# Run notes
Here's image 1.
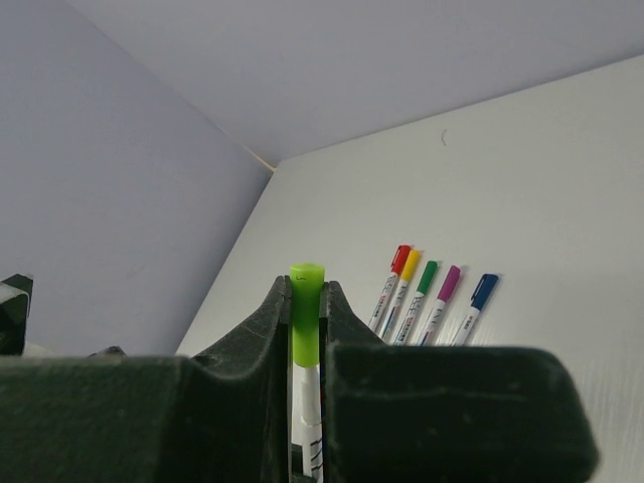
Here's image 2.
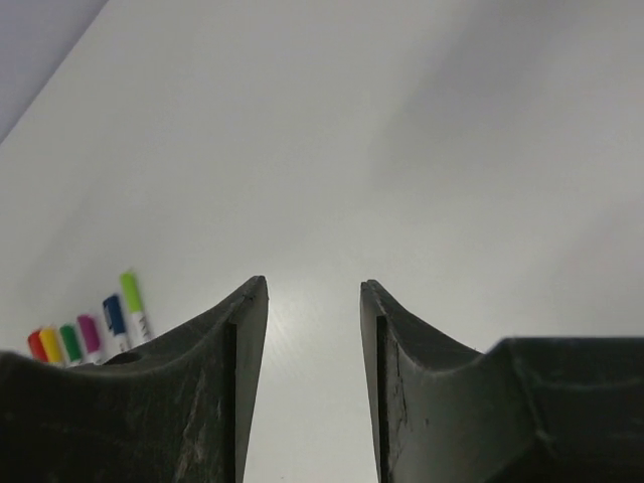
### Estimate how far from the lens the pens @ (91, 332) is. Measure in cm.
40.8cm.

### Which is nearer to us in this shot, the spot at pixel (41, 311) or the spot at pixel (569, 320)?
The spot at pixel (569, 320).

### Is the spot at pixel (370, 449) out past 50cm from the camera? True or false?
False.

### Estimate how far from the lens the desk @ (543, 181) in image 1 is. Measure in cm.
43.6cm.

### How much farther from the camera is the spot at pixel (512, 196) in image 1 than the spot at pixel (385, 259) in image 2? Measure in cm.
15.9cm.

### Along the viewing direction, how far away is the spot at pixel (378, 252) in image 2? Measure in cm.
29.7cm.

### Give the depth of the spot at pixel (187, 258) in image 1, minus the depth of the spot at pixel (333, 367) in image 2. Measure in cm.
57.2cm.

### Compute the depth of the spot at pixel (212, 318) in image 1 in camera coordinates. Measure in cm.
77.2cm.

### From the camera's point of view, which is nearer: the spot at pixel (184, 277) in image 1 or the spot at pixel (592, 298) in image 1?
The spot at pixel (592, 298) in image 1.

